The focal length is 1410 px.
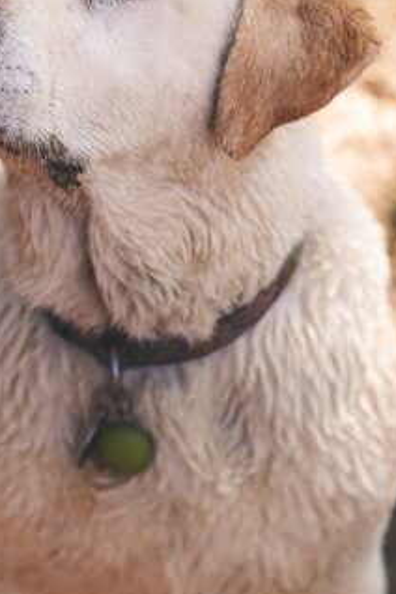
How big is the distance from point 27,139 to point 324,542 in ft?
2.43

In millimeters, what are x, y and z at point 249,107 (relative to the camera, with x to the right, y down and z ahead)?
(64, -238, 1800)

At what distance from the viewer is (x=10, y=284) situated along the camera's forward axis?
81.8 inches

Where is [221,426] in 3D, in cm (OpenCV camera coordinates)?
(3, 19, 203)

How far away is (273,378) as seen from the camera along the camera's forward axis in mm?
2021

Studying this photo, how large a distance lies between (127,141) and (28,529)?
0.59 metres

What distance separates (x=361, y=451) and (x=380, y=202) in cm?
142

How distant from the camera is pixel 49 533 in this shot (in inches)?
79.9

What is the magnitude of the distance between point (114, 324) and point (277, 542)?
0.40 meters

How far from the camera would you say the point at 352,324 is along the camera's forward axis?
81.4 inches

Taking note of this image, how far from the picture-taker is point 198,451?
2009 mm

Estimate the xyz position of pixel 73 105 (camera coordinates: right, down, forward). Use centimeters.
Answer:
(-16, -24, 179)

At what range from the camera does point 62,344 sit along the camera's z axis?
204 centimetres

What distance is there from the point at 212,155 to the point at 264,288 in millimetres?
223

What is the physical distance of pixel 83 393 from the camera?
80.2 inches

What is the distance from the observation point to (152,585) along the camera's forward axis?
2068 millimetres

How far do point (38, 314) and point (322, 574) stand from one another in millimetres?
575

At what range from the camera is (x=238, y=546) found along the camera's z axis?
2039 mm
